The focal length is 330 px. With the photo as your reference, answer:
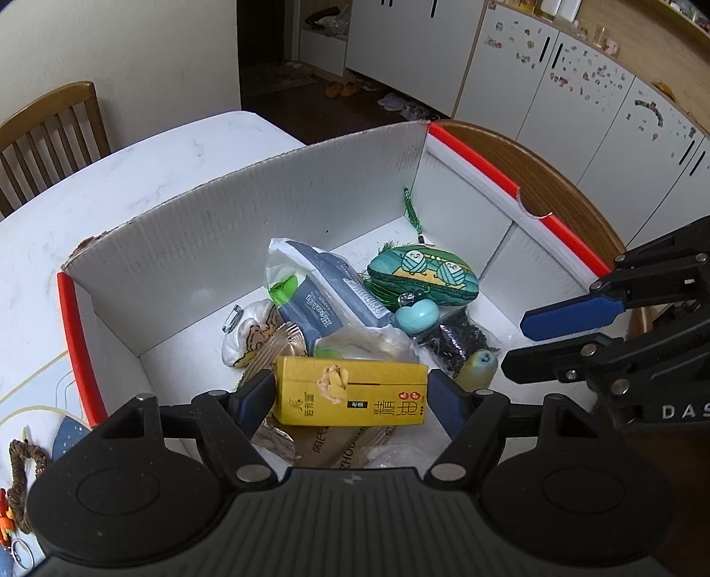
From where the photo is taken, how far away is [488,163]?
214 millimetres

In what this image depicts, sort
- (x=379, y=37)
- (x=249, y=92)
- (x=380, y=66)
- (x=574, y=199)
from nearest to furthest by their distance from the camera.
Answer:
(x=574, y=199)
(x=379, y=37)
(x=380, y=66)
(x=249, y=92)

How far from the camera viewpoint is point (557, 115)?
1216 mm

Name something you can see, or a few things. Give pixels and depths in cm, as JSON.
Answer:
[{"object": "white table", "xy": [133, 178], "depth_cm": 33.0}, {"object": "yellow carton", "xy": [351, 393], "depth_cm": 14.2}]

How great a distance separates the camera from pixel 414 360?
183 mm

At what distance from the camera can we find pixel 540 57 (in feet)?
3.586

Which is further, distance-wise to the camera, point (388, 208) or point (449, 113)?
point (449, 113)

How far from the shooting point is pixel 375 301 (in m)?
0.188

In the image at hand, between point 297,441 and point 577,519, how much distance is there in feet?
0.456

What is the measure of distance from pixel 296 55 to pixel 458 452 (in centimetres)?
316.9

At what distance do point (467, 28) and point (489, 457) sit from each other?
199.0 cm

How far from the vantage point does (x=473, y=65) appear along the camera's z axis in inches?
54.98

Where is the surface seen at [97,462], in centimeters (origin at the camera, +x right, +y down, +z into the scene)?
(-5.5, 3.6, 4.9)

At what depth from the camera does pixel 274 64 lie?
2.341 m

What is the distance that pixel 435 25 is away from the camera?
138.2 cm

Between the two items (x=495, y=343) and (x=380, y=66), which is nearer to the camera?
(x=495, y=343)

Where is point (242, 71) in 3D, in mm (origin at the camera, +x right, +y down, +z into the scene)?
(-907, -1877, 2211)

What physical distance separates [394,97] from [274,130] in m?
2.060
